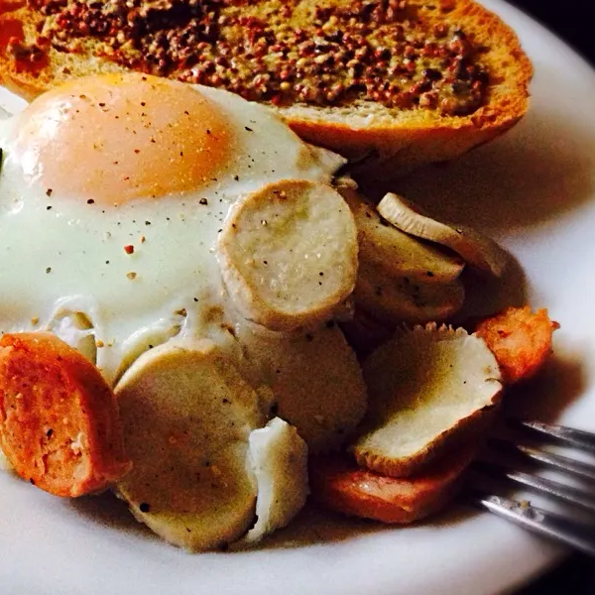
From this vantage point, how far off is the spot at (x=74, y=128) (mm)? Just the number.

336

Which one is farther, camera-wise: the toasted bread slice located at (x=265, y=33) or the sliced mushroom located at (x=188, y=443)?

toasted bread slice

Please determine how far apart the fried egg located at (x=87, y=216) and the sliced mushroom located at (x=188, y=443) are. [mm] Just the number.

51

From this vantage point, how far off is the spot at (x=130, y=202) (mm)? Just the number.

326

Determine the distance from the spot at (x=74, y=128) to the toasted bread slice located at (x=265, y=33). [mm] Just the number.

70

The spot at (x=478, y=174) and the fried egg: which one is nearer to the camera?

fried egg

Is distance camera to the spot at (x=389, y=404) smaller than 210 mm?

no

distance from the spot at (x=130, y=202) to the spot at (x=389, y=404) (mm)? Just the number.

66

